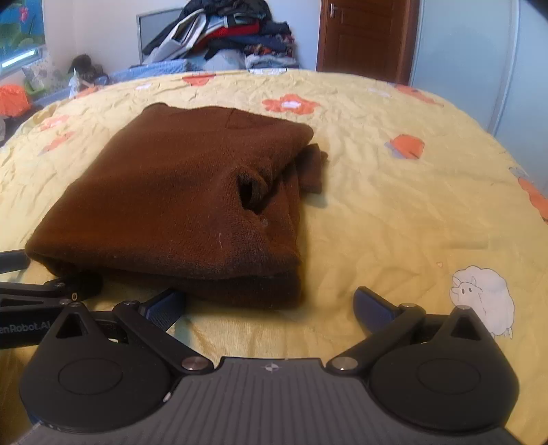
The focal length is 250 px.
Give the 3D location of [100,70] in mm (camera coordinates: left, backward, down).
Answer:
(1817, -1837, -1688)

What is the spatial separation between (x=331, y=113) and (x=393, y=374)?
0.371 meters

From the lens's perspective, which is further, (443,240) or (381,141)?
(381,141)

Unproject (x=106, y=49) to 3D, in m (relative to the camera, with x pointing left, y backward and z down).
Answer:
(1.726, -1.719, -1.875)

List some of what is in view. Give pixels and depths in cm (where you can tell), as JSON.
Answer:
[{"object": "bed cover", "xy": [394, 223], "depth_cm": 18.2}, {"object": "wooden door", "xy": [363, 38], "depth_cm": 176.4}, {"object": "garment", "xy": [178, 205], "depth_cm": 14.1}, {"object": "white wardrobe", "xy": [480, 51]}]

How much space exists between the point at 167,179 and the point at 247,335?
0.109 metres

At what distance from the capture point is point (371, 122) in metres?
0.332

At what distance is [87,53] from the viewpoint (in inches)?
66.39

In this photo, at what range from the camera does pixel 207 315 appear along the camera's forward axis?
5.15 inches

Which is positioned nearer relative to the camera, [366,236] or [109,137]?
[366,236]

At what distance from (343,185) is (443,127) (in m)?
0.325

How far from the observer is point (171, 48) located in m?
1.356

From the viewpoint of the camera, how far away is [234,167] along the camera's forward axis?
14.7cm

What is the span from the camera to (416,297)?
0.137m

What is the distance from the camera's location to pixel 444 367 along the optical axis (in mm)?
47

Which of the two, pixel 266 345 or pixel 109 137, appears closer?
pixel 266 345

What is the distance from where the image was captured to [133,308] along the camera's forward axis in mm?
82

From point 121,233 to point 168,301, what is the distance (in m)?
0.050
